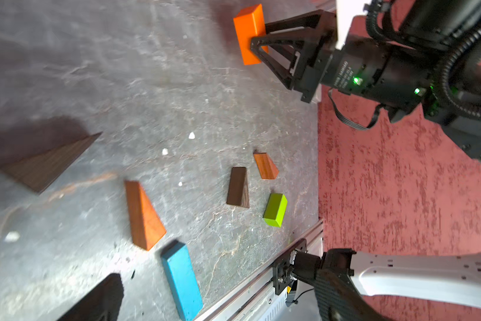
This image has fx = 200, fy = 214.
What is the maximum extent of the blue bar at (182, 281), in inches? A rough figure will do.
Around 4 in.
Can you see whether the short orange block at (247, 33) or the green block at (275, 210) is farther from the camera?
The green block.
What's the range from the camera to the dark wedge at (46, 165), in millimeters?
Around 135 mm.
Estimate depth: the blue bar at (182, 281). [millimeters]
Around 240 mm.
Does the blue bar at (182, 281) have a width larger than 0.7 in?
Yes.
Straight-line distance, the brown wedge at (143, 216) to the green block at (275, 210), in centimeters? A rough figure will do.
Around 30 cm.
